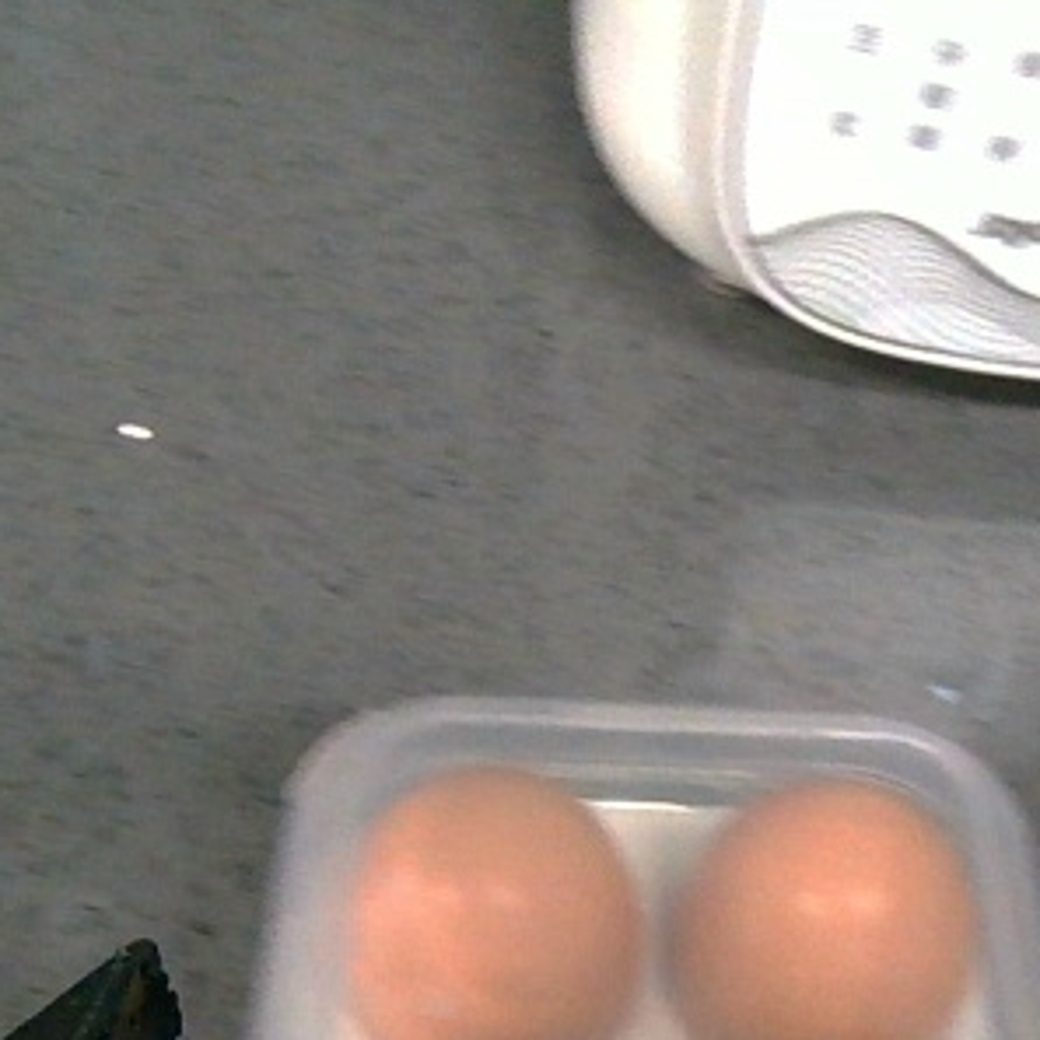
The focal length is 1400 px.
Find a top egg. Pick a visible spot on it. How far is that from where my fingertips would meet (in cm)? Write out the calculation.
Where the fingertips would meet: pixel (737, 999), depth ≈ 10.2 cm
Top egg: pixel (495, 908), depth ≈ 16.8 cm
Ahead = object depth - fingertip depth = 16.8 - 10.2 = 6.6 cm
Right of the fingertips ≈ -2.3 cm
Down from the fingertips ≈ 0.3 cm
Total distance = √(ahead² + right² + down²) = √(6.6² + (-2.3)² + 0.3²) = 7.0 cm
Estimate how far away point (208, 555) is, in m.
0.28
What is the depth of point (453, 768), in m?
0.18
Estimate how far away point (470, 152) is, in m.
0.37
